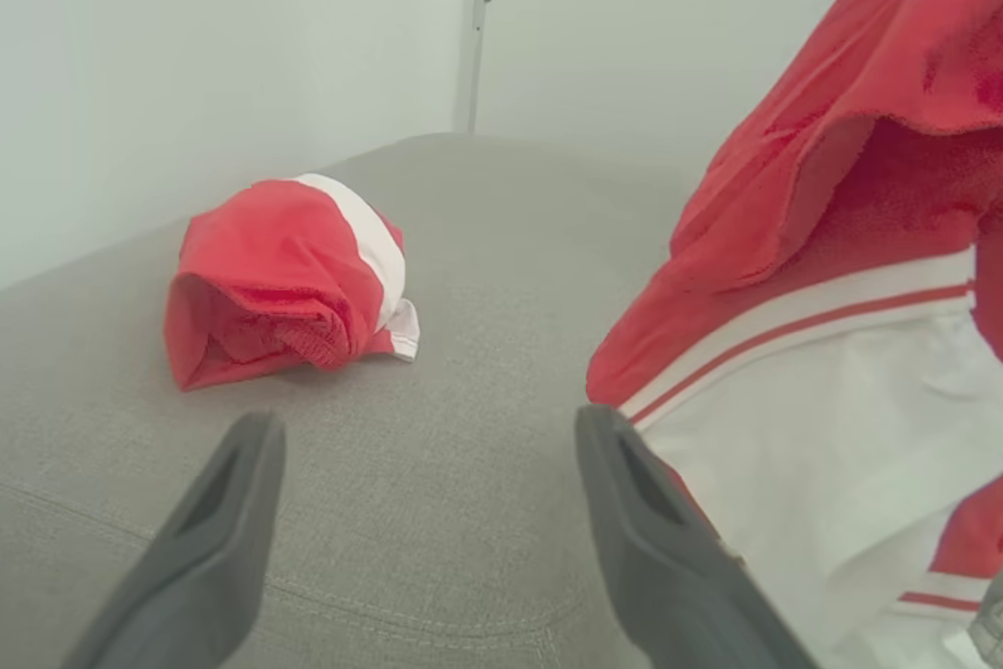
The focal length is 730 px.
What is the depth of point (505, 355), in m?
0.48
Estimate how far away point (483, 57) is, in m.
1.57
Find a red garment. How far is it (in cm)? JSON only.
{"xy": [286, 289], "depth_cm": 39.4}
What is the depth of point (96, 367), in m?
0.45
